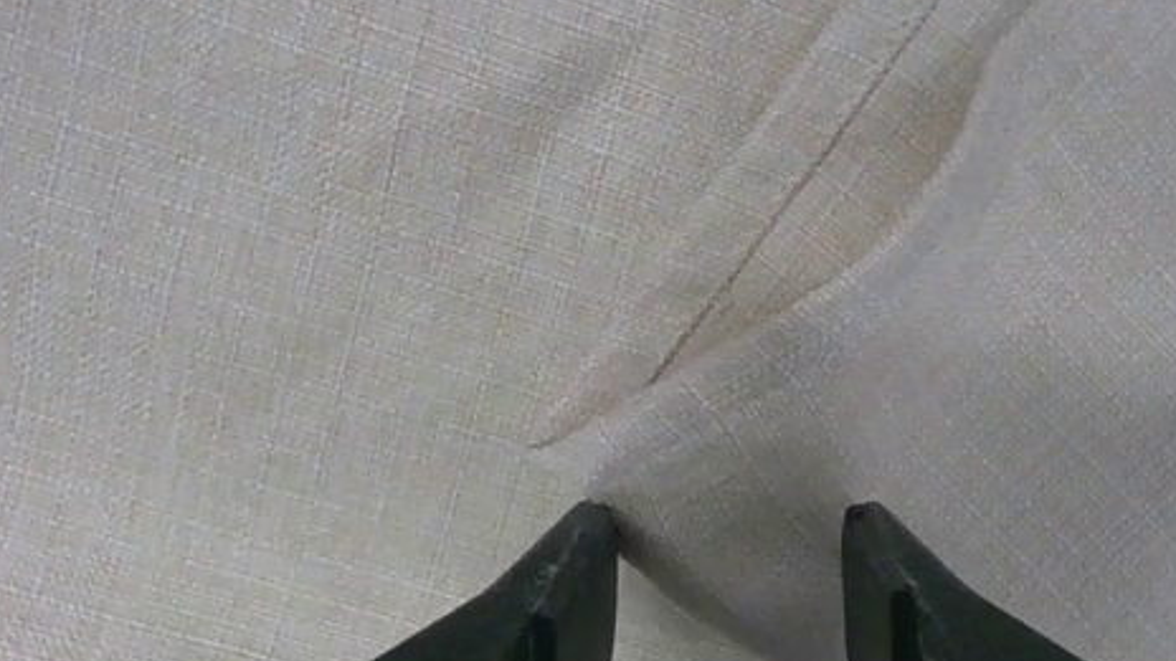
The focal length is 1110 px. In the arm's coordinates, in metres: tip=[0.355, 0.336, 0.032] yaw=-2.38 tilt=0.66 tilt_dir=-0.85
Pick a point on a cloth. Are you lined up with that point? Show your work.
Cloth: pixel (1111, 173)
Going straight down, the gripper lands at: (726, 487)
Error right in the picture ≈ 0.055 m
Error up in the picture ≈ 0.047 m
Picture right, in the arm's axes = (cos(yaw), sin(yaw)) = (cos(-2.38), sin(-2.38)) = (-0.724, -0.690)
Picture up, in the arm's axes = (-sin(yaw), cos(yaw)) = (0.690, -0.724)
Move = error right * picture right + error up * picture up = 0.055 * (-0.724, -0.690) + 0.047 * (0.690, -0.724) = (-0.007, -0.072) m
Goal = tip + move = (0.355, 0.336) + (-0.007, -0.072) = (0.348, 0.264) m
Length of the move = sqrt((-0.007)^2 + (-0.072)^2) = 0.072 m
Lined up (within 0.02 m)? 0.072 >= 0.02, so no
